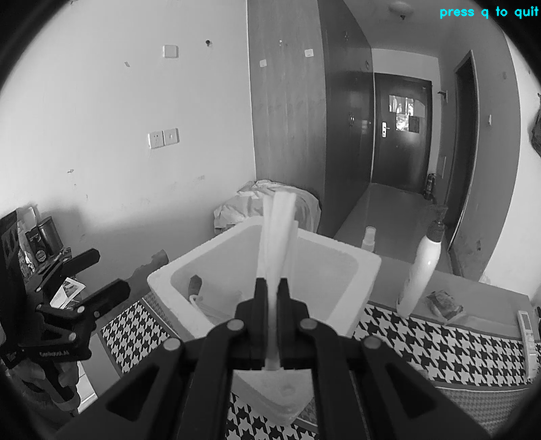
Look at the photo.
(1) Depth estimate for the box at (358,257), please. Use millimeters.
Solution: approximately 197 mm
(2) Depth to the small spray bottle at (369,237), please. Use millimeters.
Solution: approximately 314 mm
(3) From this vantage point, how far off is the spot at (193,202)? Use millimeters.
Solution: approximately 1217 mm
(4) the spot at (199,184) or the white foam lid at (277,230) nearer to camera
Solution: the white foam lid at (277,230)
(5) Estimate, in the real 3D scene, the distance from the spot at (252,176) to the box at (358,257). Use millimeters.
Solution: approximately 1521 mm
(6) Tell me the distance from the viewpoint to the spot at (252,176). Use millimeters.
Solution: approximately 1627 mm
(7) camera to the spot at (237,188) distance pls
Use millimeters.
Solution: approximately 1514 mm
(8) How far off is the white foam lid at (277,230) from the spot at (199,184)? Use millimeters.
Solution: approximately 1210 mm
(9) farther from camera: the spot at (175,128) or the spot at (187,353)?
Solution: the spot at (175,128)
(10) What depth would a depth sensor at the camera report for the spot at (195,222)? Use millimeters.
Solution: approximately 1274 mm
